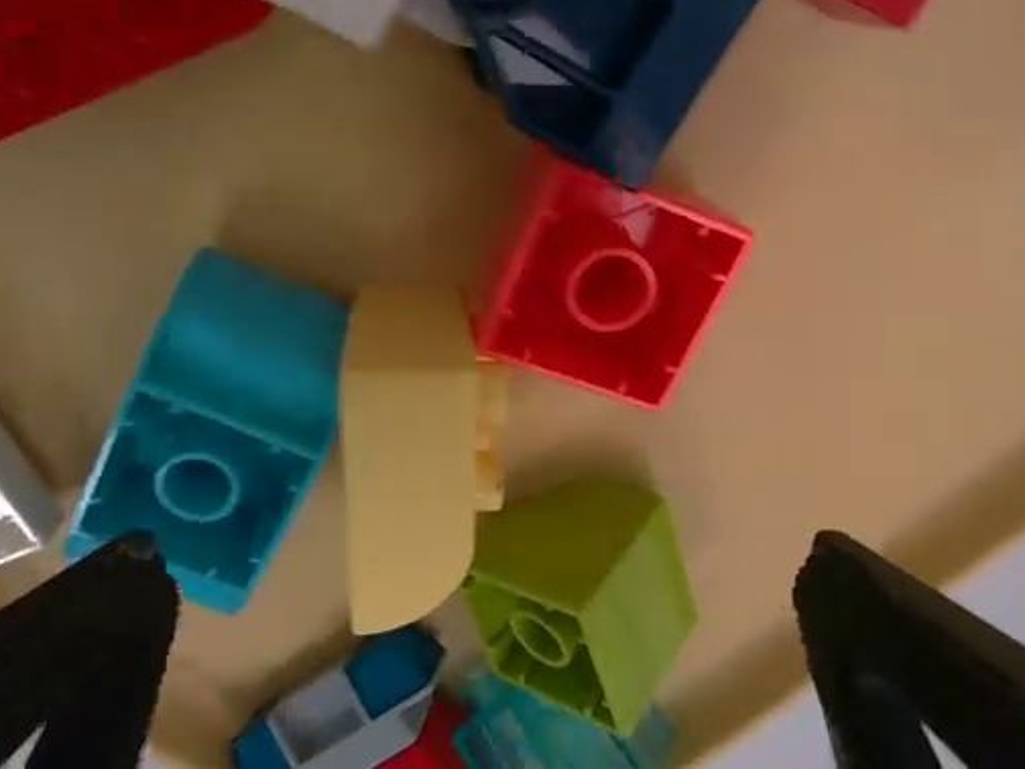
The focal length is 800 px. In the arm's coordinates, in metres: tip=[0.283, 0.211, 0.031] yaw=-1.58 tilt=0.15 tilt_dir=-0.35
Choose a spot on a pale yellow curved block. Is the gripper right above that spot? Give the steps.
Pale yellow curved block: at (407, 454)
Spot straight below the gripper: (471, 465)
Gap right in the picture ~ -0.010 m
Gap up in the picture ~ 0.002 m
Picture right, in the arm's axes = (cos(yaw), sin(yaw)) = (cos(-1.58), sin(-1.58)) = (-0.009, -1.000)
Picture up, in the arm's axes = (-sin(yaw), cos(yaw)) = (1.000, -0.009)
Move = gap right * picture right + gap up * picture up = -0.010 * (-0.009, -1.000) + 0.002 * (1.000, -0.009) = (0.002, 0.010) m
Target = tip + move = (0.283, 0.211) + (0.002, 0.010) = (0.285, 0.221) m
Distance to move = sqrt(0.002**2 + 0.010**2) = 0.010 m
Lined up (within 0.02 m)? 0.010 < 0.02, so yes
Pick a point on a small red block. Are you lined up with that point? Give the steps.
Small red block: at (615, 293)
Spot straight below the gripper: (471, 465)
Gap right in the picture ~ 0.023 m
Gap up in the picture ~ 0.022 m
Picture right, in the arm's axes = (cos(yaw), sin(yaw)) = (cos(-1.58), sin(-1.58)) = (-0.009, -1.000)
Picture up, in the arm's axes = (-sin(yaw), cos(yaw)) = (1.000, -0.009)
Move = gap right * picture right + gap up * picture up = 0.023 * (-0.009, -1.000) + 0.022 * (1.000, -0.009) = (0.022, -0.023) m
Target = tip + move = (0.283, 0.211) + (0.022, -0.023) = (0.305, 0.188) m
Distance to move = sqrt(0.022**2 + (-0.023)**2) = 0.032 m
Lined up (within 0.02 m)? 0.032 >= 0.02, so no
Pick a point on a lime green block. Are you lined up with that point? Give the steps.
Lime green block: at (594, 588)
Spot straight below the gripper: (471, 465)
Gap right in the picture ~ 0.021 m
Gap up in the picture ~ -0.030 m
Picture right, in the arm's axes = (cos(yaw), sin(yaw)) = (cos(-1.58), sin(-1.58)) = (-0.009, -1.000)
Picture up, in the arm's axes = (-sin(yaw), cos(yaw)) = (1.000, -0.009)
Move = gap right * picture right + gap up * picture up = 0.021 * (-0.009, -1.000) + (-0.030) * (1.000, -0.009) = (-0.030, -0.021) m
Target = tip + move = (0.283, 0.211) + (-0.030, -0.021) = (0.253, 0.190) m
Distance to move = sqrt((-0.030)**2 + (-0.021)**2) = 0.037 m
Lined up (within 0.02 m)? 0.037 >= 0.02, so no
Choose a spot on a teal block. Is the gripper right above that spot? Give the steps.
Teal block: at (208, 432)
Spot straight below the gripper: (471, 465)
Gap right in the picture ~ -0.043 m
Gap up in the picture ~ 0.000 m
Picture right, in the arm's axes = (cos(yaw), sin(yaw)) = (cos(-1.58), sin(-1.58)) = (-0.009, -1.000)
Picture up, in the arm's axes = (-sin(yaw), cos(yaw)) = (1.000, -0.009)
Move = gap right * picture right + gap up * picture up = -0.043 * (-0.009, -1.000) + 0.000 * (1.000, -0.009) = (0.000, 0.043) m
Target = tip + move = (0.283, 0.211) + (0.000, 0.043) = (0.283, 0.254) m
Distance to move = sqrt(0.000**2 + 0.043**2) = 0.043 m
Lined up (within 0.02 m)? 0.043 >= 0.02, so no
